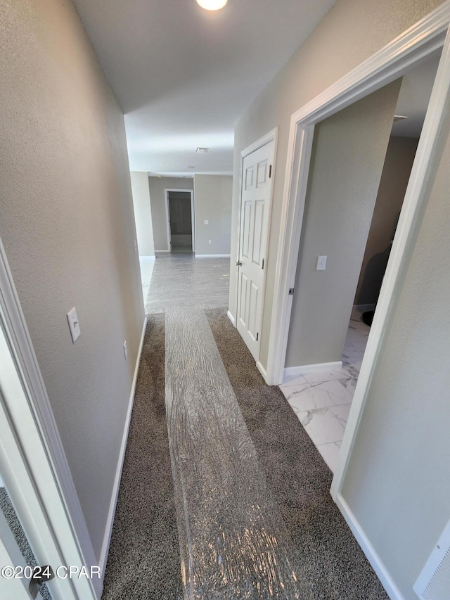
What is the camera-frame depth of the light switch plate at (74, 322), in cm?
94.2
